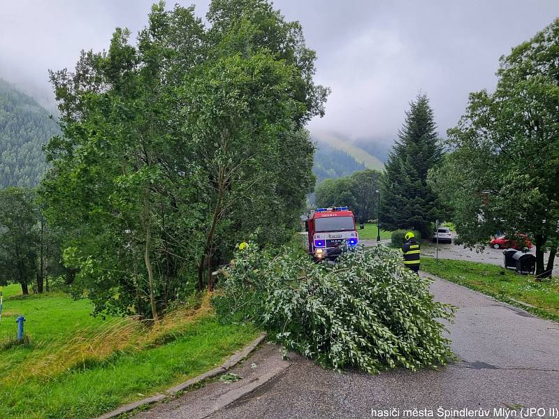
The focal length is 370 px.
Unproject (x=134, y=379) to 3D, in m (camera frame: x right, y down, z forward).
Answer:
(-1.90, 2.23, 4.91)

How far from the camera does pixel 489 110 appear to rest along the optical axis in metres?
19.3

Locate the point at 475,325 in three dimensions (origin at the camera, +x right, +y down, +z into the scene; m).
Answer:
(4.27, 2.52, 8.16)

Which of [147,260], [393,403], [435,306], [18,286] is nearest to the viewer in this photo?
[393,403]

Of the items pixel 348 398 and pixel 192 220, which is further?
pixel 192 220

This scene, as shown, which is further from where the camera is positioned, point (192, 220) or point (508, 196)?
point (508, 196)

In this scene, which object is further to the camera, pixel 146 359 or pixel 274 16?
pixel 274 16

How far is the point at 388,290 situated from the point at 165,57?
8.44m

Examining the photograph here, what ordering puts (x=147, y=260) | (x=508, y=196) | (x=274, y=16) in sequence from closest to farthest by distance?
(x=147, y=260)
(x=508, y=196)
(x=274, y=16)

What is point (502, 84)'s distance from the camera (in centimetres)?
1939

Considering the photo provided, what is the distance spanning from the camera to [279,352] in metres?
6.05

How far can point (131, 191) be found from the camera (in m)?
8.23

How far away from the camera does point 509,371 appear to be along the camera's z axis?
5.31m

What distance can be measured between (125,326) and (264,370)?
3.67 m

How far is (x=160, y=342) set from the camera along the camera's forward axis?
23.6 feet

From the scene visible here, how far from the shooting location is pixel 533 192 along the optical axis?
620 inches

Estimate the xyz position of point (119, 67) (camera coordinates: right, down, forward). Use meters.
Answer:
(-4.13, -3.68, 9.70)

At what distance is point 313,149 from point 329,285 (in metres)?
19.5

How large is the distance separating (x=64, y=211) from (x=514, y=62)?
21.9m

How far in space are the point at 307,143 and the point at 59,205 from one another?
16907mm

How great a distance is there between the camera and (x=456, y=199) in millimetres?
20062

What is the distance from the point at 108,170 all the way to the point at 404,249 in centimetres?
857

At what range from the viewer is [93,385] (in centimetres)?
480
